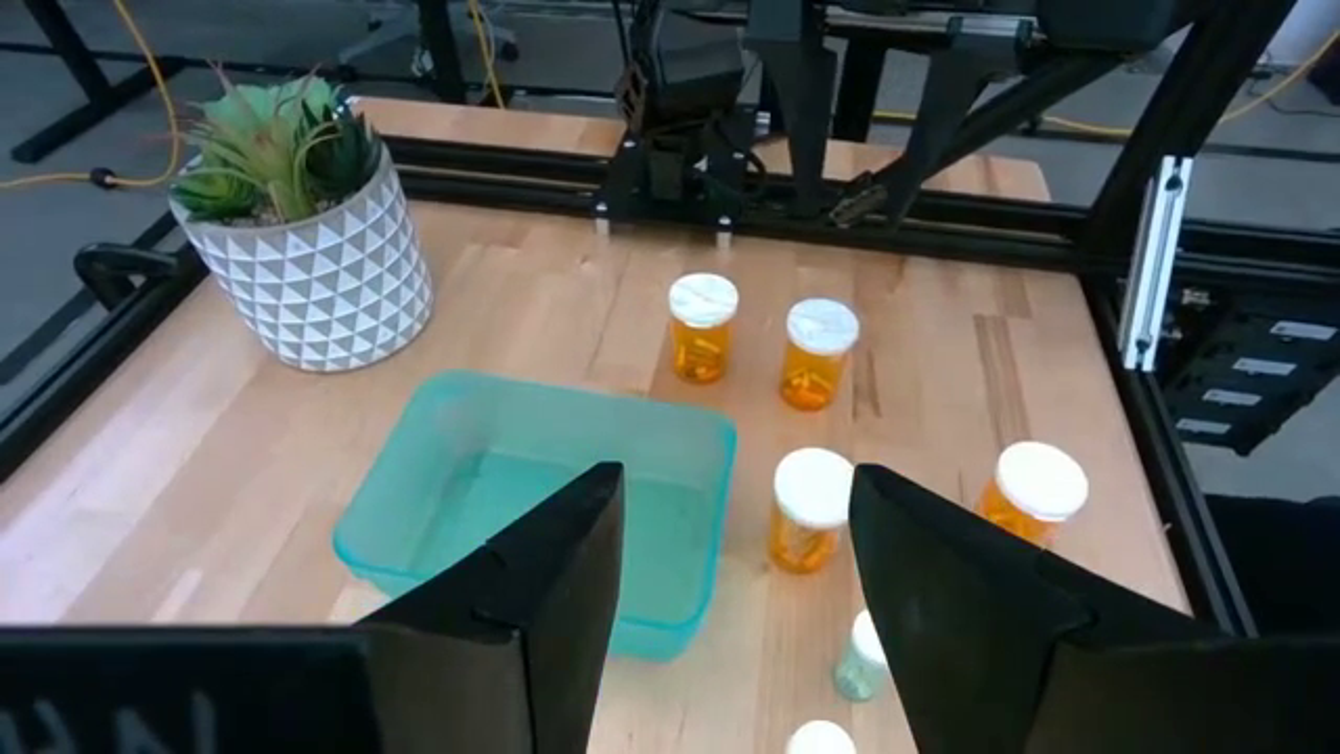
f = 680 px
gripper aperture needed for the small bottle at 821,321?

3.8 cm

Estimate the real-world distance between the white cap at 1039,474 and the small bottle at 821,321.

15.4 cm

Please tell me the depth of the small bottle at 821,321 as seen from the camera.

43.5 cm

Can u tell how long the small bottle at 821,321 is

7.5 cm

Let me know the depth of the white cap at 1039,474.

35.9 cm

